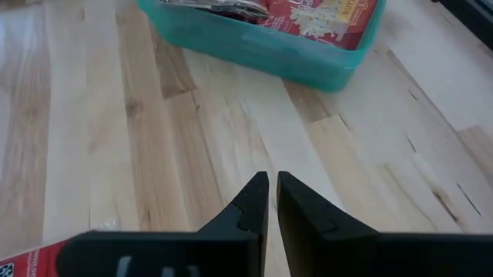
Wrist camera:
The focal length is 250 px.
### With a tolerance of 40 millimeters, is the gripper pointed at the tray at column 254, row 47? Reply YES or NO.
NO

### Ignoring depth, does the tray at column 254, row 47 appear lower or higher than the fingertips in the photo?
higher

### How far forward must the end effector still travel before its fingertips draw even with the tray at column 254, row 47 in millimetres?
about 177 millimeters

